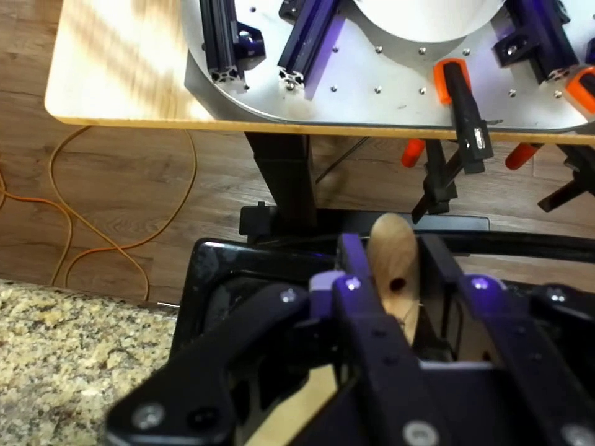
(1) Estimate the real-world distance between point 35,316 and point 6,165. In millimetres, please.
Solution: About 1210 mm, straight-line.
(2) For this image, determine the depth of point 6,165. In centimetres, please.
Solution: Its depth is about 141.9 cm.
